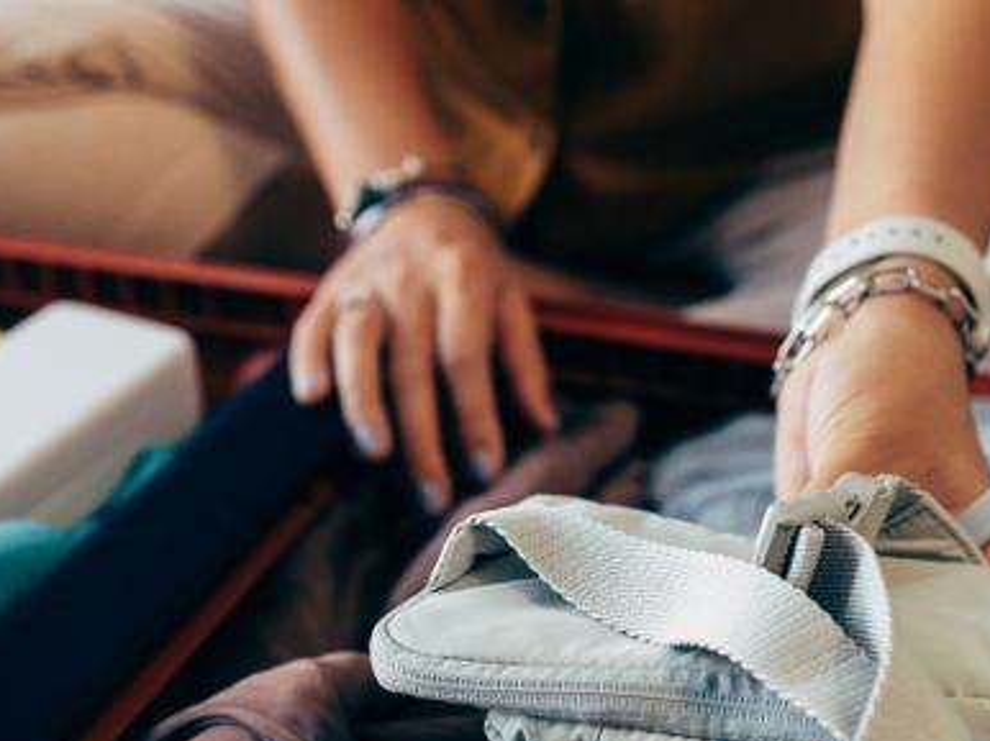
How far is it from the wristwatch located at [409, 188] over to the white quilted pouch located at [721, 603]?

~45.2 cm

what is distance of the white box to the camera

~93.7 cm

